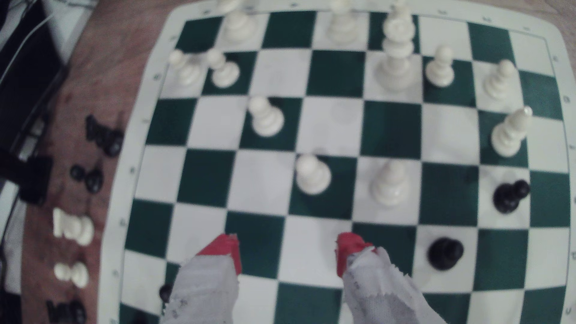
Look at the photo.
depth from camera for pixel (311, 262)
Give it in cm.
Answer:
approx. 20.1 cm
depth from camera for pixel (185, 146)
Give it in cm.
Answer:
approx. 23.9 cm
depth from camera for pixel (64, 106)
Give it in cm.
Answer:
approx. 28.4 cm
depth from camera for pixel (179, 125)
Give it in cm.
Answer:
approx. 24.6 cm
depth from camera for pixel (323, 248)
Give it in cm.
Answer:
approx. 20.2 cm
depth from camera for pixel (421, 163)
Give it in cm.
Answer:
approx. 20.6 cm
